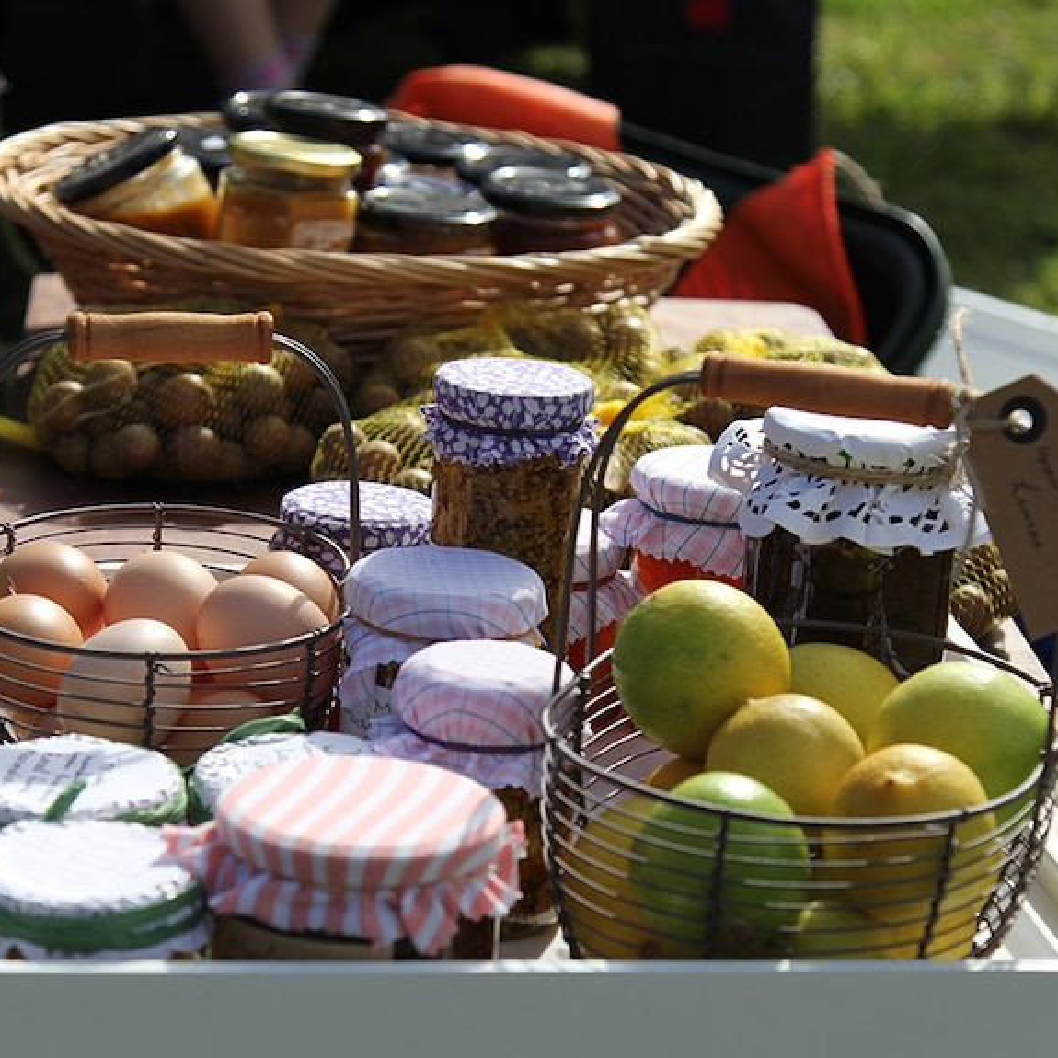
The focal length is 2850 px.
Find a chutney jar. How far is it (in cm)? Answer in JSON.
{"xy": [483, 738], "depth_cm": 110.3}
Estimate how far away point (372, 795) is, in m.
1.03
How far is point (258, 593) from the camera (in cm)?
119.6
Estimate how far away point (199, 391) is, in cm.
163.0
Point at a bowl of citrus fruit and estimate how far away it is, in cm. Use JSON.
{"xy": [793, 790], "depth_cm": 106.3}
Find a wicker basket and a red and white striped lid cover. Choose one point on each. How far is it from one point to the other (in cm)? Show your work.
Wicker basket: at (337, 275), depth ≈ 162.5 cm
Red and white striped lid cover: at (357, 849), depth ≈ 99.5 cm
Gap across the image ≈ 26.4 cm
Depth gap = 162.5 - 99.5 = 63.0 cm
Total distance = sqrt(gap across the image^2 + depth gap^2) = sqrt(26.4^2 + 63.0^2) = 68.3 cm
